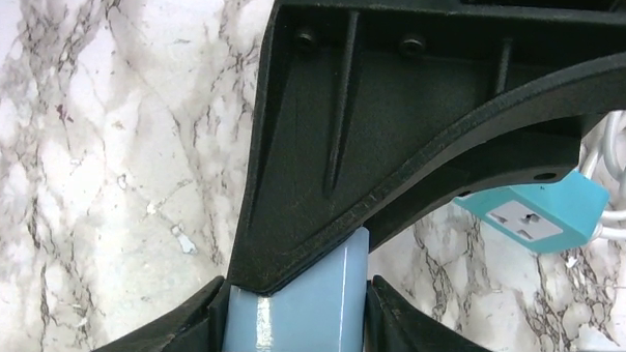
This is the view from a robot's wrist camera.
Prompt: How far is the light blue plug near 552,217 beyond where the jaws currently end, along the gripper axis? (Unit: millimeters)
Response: 65

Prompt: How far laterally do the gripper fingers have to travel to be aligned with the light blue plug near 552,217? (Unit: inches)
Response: 5.3 right

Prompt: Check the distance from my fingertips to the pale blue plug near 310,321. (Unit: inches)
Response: 1.3

